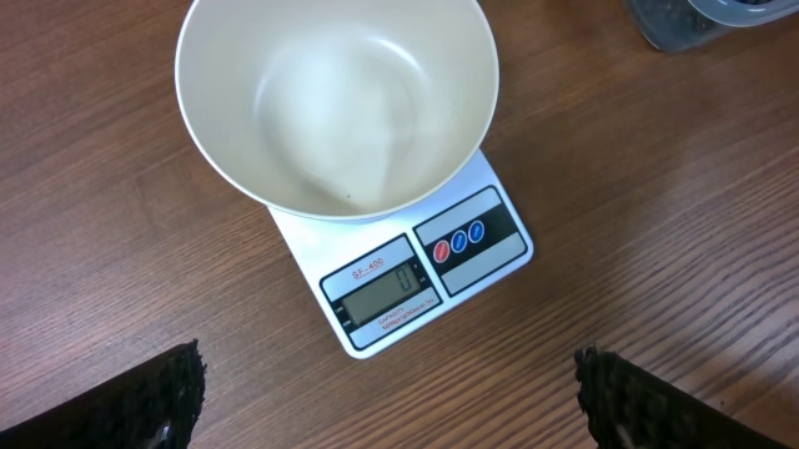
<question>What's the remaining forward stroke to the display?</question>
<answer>6.2 inches</answer>
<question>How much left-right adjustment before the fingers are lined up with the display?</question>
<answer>left by 0.1 inches</answer>
